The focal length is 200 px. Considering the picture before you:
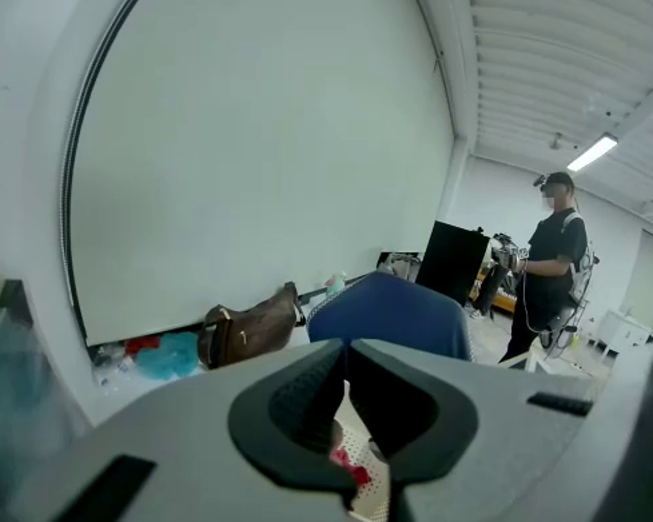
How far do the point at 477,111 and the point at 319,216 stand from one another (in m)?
3.295

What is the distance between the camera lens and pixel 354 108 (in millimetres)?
753

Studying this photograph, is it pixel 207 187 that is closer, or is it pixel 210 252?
pixel 207 187

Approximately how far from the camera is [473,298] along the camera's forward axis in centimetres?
253.3

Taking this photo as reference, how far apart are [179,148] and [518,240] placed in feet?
15.829

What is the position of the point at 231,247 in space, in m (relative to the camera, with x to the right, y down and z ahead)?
(-0.298, -0.039, 0.608)

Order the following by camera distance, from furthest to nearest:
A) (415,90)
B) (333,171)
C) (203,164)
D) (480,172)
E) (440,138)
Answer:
1. (480,172)
2. (440,138)
3. (415,90)
4. (333,171)
5. (203,164)

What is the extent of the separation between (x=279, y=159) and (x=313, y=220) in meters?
0.309

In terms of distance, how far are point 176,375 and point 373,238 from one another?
51.35 inches

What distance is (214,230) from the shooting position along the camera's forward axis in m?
0.541

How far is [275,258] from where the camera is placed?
30.35 inches

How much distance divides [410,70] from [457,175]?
2.432 m

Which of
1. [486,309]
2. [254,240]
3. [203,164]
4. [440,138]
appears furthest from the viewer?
[486,309]

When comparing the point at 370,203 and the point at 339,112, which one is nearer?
the point at 339,112

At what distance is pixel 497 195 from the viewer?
9.904 ft

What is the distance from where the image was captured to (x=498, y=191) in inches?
117.89

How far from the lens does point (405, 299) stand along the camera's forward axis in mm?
513

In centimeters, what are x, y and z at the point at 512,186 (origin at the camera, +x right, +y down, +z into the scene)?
(364.7, -142.3, 284.3)

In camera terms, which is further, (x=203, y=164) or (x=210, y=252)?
(x=210, y=252)

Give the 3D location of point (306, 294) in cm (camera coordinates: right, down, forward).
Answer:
(-10.3, 17.1, 102.4)

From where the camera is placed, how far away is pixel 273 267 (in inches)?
30.68

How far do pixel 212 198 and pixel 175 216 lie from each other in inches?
4.35

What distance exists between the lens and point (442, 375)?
0.201 ft
